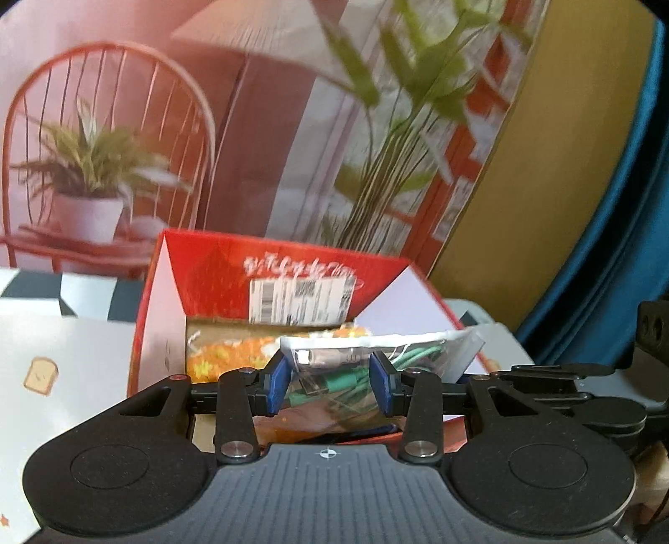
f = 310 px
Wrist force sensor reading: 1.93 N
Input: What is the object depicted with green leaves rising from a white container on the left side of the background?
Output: A potted plant
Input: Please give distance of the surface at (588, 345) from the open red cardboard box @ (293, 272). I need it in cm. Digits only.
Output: 56.1
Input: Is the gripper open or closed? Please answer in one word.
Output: Open
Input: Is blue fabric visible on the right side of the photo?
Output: Yes, it is.
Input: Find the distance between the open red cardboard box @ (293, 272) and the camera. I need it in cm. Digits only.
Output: 32.5
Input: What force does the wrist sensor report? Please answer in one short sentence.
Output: The wrist sensor reports a force of 1.93 N.
